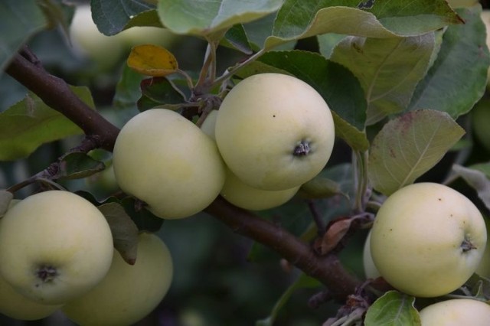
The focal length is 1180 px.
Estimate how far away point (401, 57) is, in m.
0.658
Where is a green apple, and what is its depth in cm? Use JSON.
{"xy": [275, 132], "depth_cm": 58.3}
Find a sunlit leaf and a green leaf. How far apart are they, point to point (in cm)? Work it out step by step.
Sunlit leaf: at (386, 69), depth ≈ 66.6 cm
Green leaf: at (326, 85), depth ≈ 65.9 cm
Offset in the image plane ≈ 3.6 cm
Depth offset = 66.6 - 65.9 = 0.7 cm
Distance = sqrt(offset in the image plane^2 + depth offset^2) = sqrt(3.6^2 + 0.7^2) = 3.7 cm
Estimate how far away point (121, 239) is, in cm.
61.7
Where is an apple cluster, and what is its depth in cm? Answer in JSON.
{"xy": [227, 148], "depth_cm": 59.5}
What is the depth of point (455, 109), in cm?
71.8
